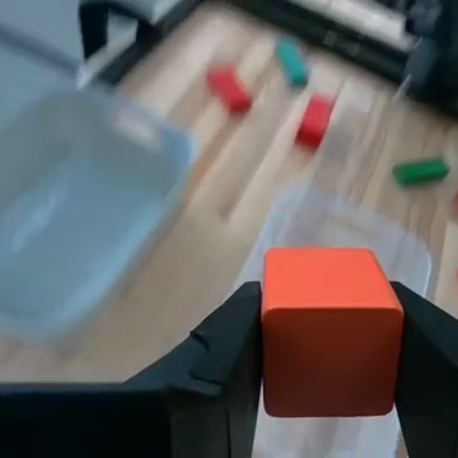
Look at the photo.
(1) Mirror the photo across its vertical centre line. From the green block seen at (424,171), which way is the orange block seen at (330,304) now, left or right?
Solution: right
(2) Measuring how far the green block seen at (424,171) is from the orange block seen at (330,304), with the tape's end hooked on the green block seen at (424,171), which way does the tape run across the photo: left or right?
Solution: left
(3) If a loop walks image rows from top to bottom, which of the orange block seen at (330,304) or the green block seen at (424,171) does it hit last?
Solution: the orange block
